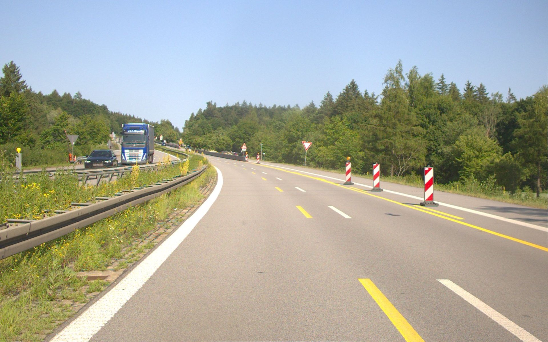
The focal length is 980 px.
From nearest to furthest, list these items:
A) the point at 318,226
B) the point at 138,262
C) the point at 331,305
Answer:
the point at 331,305, the point at 138,262, the point at 318,226

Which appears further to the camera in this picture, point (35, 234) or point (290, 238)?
point (290, 238)

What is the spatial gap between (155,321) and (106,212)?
635cm

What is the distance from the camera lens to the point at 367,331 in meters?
8.70

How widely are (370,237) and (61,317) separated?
10.2 meters

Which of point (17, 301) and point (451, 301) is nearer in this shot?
point (17, 301)

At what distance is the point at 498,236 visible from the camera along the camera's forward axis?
62.4ft

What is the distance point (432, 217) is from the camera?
80.5ft

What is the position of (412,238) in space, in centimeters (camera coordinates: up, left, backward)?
(-134, -267, -1864)

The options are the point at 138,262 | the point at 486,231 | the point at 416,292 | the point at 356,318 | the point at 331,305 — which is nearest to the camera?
the point at 356,318

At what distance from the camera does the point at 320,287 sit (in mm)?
11604

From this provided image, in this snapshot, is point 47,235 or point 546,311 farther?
point 47,235

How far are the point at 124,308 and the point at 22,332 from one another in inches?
67.8

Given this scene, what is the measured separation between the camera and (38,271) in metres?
10.8

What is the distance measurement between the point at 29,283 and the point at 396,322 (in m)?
3.89

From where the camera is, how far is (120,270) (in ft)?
43.8

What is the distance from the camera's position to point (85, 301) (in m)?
10.5

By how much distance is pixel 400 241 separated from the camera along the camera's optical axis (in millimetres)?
17717

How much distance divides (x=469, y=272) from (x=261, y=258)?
3.33m

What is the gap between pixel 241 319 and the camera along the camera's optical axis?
30.7 feet

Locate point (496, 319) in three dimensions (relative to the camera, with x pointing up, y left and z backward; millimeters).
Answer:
(-1443, -2144, -9358)

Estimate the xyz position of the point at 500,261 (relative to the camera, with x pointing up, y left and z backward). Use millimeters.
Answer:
(-1382, -3374, -14455)

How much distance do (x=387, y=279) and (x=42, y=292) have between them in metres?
4.32
